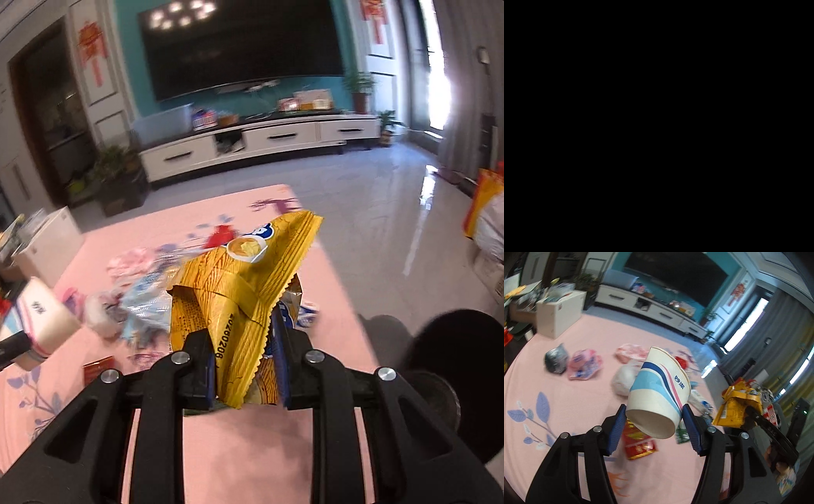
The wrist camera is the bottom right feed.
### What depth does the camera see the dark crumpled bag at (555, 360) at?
19.0 centimeters.

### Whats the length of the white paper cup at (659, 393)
8.9 centimeters.

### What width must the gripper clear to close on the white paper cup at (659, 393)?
5.3 centimeters.

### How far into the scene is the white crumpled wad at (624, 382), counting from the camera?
24.4 centimeters.

